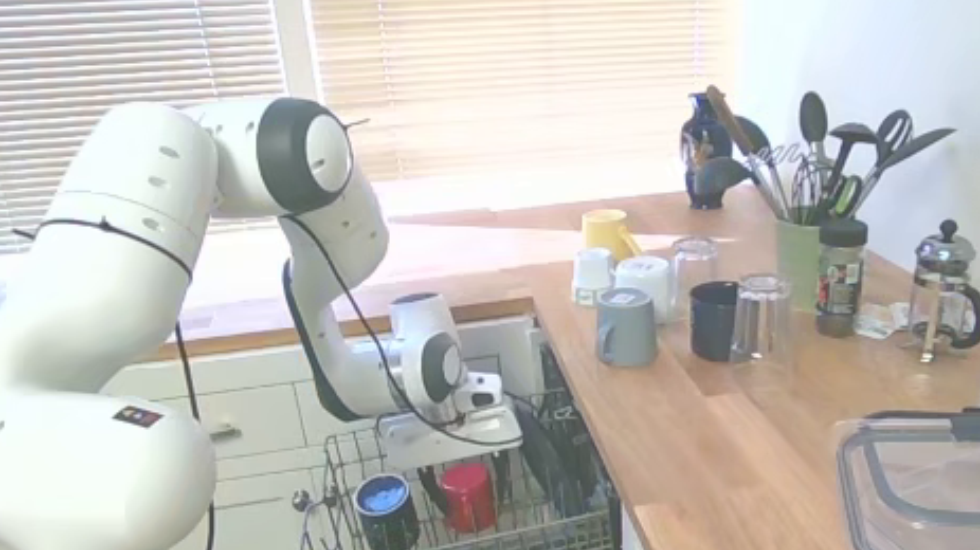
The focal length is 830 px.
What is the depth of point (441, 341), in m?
1.074
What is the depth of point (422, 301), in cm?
111.6
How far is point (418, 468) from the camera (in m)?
1.225
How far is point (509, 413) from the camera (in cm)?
118.9
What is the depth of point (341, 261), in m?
0.899
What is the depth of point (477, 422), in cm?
120.0
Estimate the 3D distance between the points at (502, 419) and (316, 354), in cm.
29.5
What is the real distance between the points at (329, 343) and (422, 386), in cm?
12.5
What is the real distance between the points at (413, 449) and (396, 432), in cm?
3.6
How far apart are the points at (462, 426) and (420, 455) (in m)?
0.077
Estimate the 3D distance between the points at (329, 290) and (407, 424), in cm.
31.6
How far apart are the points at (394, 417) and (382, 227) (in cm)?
38.3
